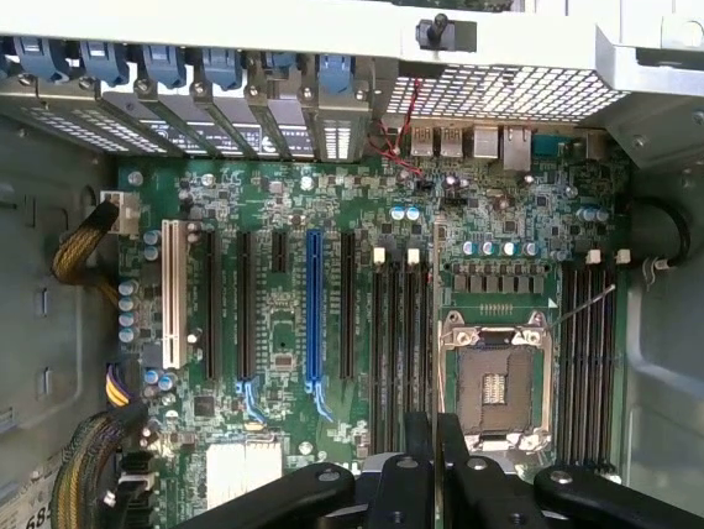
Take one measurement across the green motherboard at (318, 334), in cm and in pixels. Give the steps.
Physical size ≈ 26.9 cm
Edges: (123, 345), (553, 321)
Apparent size = √((553 - 123)² + (345 - 321)²) = 431 px
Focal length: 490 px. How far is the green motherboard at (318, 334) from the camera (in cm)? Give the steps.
Distance = focal length × physical size / apparent size = 490 × 26.9 / 431 = 30.6 cm
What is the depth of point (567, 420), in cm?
32.4
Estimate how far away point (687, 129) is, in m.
0.213
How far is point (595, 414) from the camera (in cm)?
32.5
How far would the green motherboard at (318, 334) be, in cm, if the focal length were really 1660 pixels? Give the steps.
Distance = focal length × physical size / apparent size = 1660 × 26.9 / 431 = 103.6 cm
